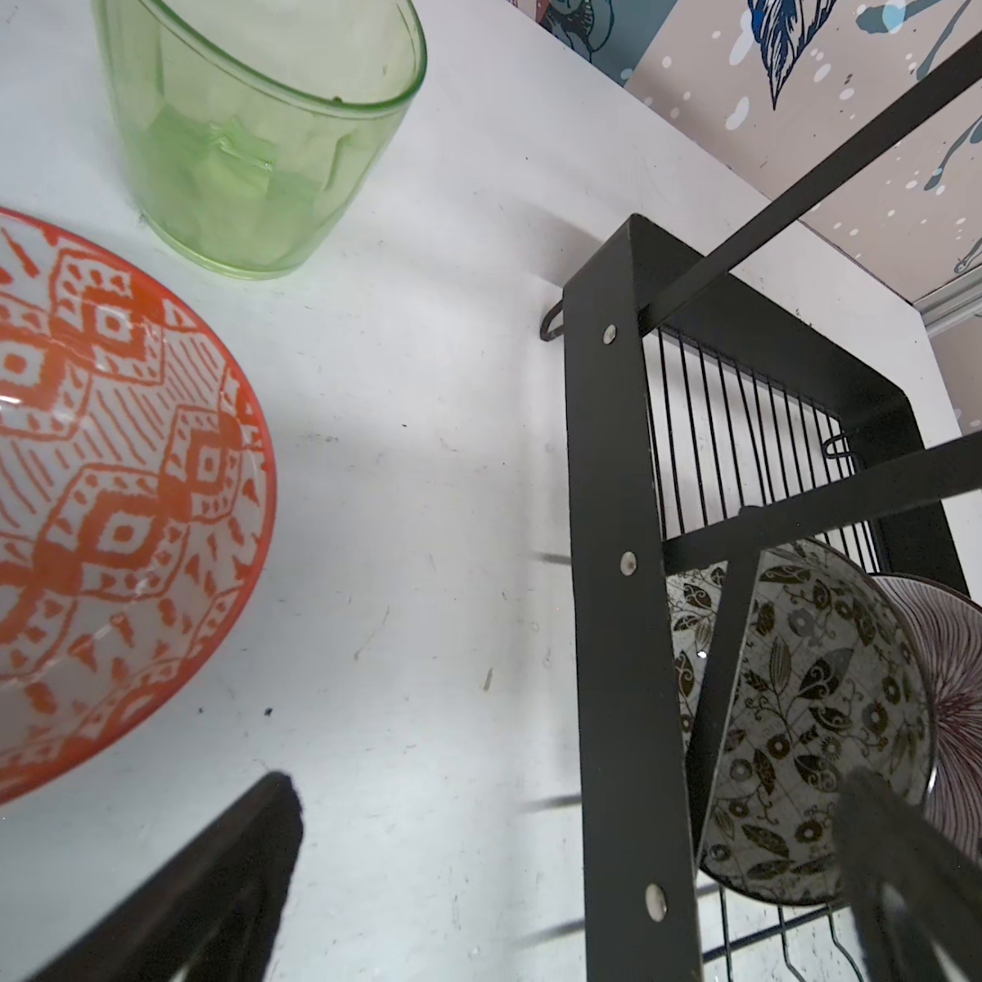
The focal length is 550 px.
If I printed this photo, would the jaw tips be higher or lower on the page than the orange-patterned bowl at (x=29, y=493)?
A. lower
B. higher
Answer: A.
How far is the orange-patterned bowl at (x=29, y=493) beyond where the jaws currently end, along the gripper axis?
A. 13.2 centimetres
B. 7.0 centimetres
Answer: B.
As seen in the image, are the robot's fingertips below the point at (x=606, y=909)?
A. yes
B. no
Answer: B.
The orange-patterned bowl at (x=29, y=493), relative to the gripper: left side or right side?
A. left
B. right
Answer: A.
